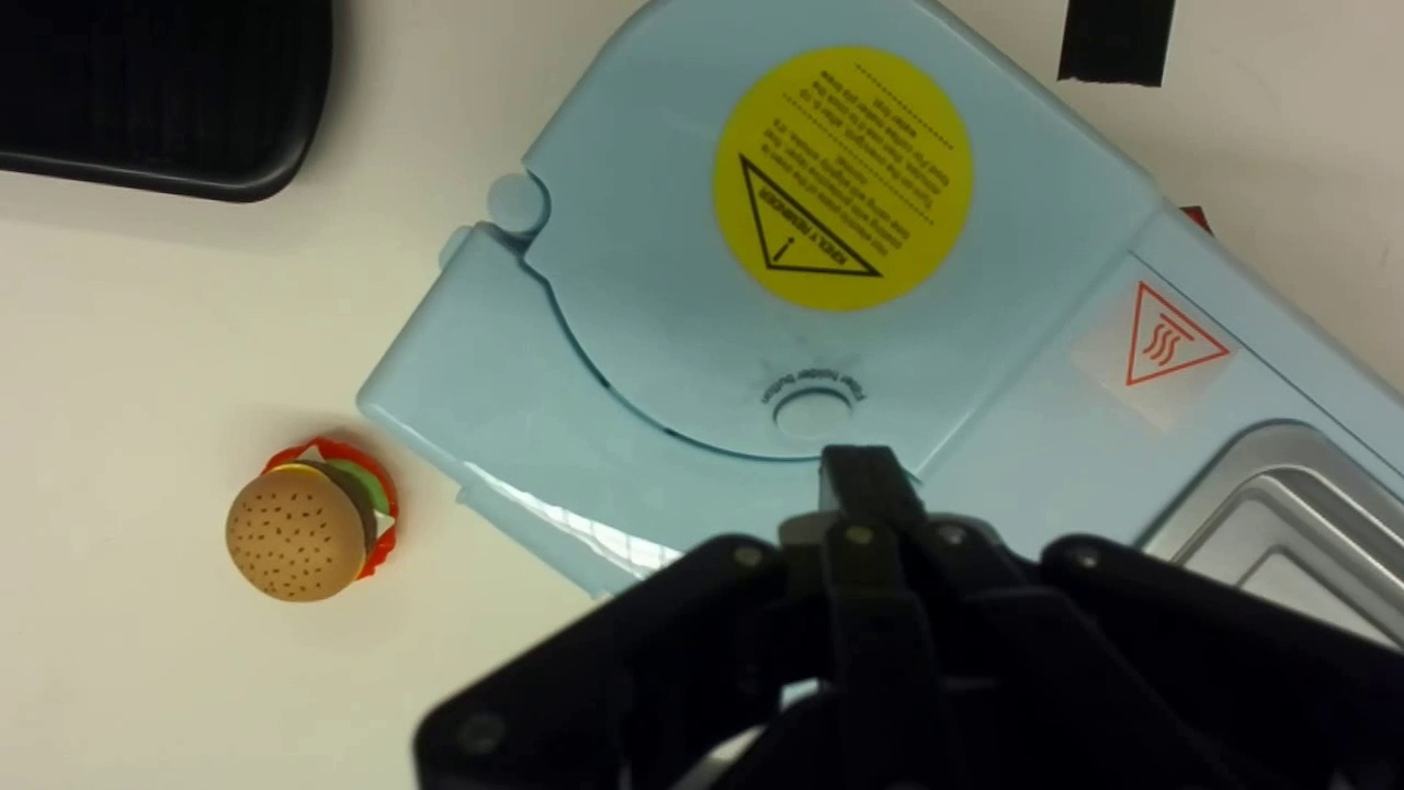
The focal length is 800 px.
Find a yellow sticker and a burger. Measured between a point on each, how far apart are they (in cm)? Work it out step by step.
Yellow sticker: at (844, 178), depth: about 20.6 cm
Burger: at (302, 531), depth: about 39.1 cm
Difference across the image: about 26.1 cm
Depth difference = 39.1 - 20.6 = 18.5 cm
Straight-line distance = sqrt(difference across the image^2 + depth difference^2) = sqrt(26.1^2 + 18.5^2) = 32.0 cm
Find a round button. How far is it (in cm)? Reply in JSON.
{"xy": [812, 415], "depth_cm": 21.6}
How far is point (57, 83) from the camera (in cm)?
40.9
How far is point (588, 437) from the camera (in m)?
0.220
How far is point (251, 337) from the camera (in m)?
0.432
